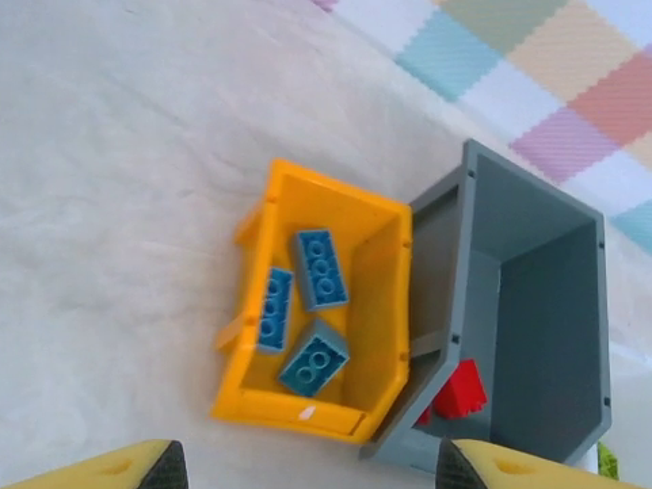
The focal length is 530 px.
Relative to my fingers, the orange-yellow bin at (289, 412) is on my left.
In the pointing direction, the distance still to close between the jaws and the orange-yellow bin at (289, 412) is 214 mm.
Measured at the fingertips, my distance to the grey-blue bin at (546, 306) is 436 mm.
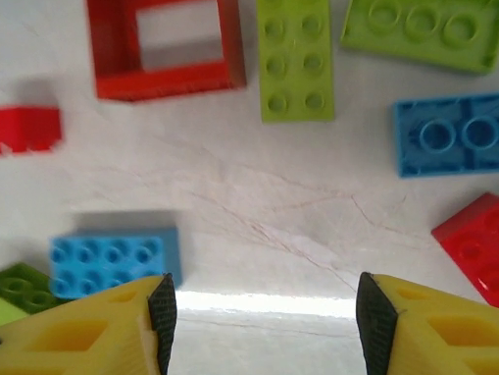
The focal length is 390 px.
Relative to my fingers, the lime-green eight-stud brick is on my right.
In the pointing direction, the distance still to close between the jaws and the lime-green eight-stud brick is 100 mm.
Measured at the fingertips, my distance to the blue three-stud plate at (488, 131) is 114 mm.
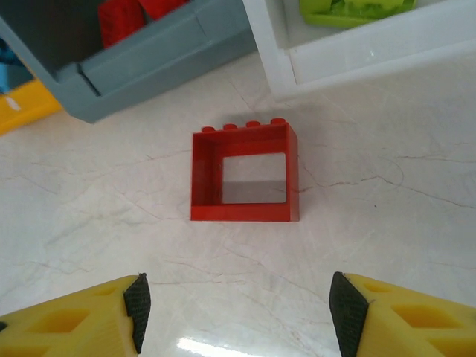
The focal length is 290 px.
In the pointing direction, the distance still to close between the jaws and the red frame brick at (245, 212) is 79 mm.
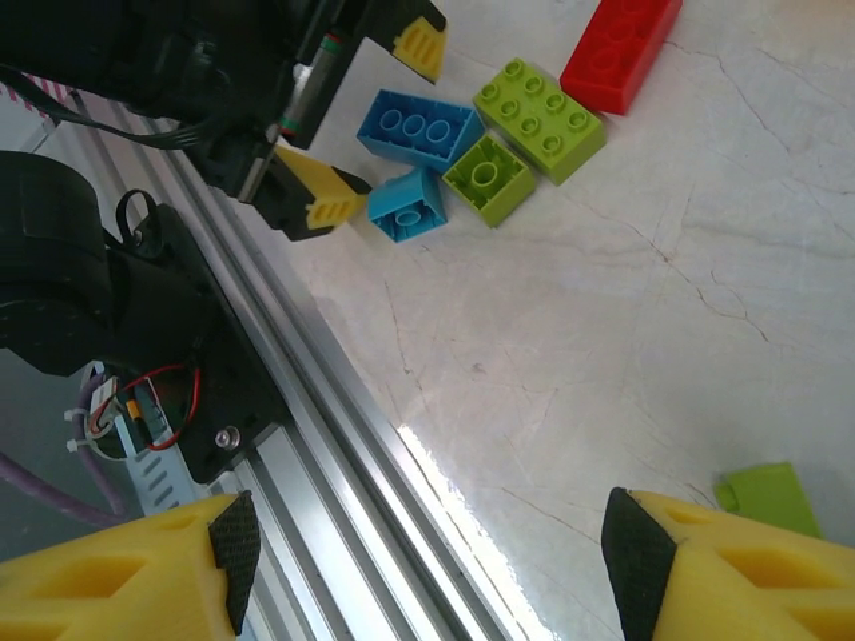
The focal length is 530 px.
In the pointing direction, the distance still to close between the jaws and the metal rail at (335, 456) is 148 mm.
